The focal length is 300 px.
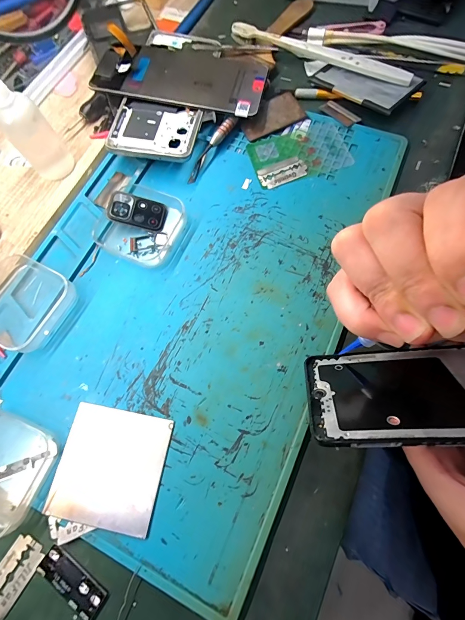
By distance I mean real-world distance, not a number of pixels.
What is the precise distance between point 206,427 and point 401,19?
0.46 meters

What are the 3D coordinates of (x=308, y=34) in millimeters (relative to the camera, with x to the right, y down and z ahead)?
(77, -280, 300)

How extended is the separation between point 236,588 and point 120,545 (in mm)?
72

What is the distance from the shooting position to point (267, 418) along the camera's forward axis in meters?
0.20

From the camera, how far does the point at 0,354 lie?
0.22m

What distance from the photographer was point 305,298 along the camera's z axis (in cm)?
22.4

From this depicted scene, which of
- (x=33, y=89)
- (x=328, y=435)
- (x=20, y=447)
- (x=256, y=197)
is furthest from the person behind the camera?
(x=33, y=89)

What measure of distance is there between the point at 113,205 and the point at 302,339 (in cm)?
18.3

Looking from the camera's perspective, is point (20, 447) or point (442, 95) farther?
point (442, 95)

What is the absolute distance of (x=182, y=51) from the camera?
0.977 ft

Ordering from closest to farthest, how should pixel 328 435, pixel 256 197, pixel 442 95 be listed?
1. pixel 328 435
2. pixel 256 197
3. pixel 442 95

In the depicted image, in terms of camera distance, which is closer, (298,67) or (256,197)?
(256,197)

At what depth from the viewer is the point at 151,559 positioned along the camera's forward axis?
178mm

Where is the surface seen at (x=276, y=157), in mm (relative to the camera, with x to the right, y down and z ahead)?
(40, -138, 269)

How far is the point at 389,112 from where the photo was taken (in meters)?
0.26

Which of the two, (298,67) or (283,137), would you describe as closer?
(283,137)

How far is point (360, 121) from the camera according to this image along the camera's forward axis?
275 mm

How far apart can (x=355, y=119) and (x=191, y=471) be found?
12.87 inches

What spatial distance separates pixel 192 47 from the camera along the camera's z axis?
301 mm

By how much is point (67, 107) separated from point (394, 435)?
1.341 feet

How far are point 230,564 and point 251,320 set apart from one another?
0.15 metres

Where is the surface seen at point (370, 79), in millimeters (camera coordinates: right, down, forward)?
(129, -216, 275)

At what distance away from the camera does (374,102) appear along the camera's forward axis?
0.862 ft
